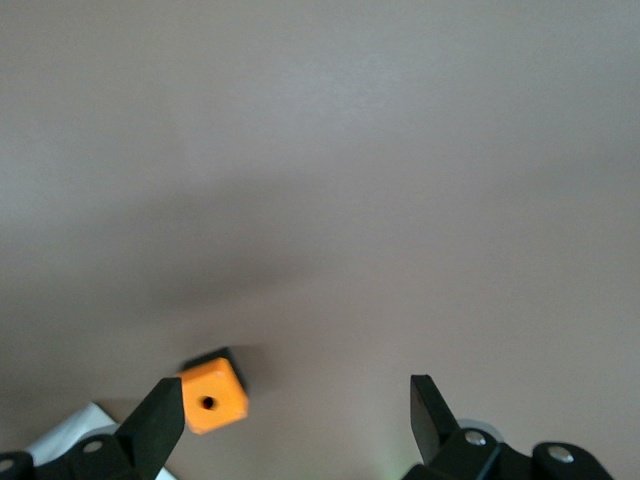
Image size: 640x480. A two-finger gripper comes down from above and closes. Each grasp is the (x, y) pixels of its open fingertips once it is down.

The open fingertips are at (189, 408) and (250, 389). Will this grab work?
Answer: Yes

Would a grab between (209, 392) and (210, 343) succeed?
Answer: No

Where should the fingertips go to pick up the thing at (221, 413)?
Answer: [[188, 398], [244, 376]]

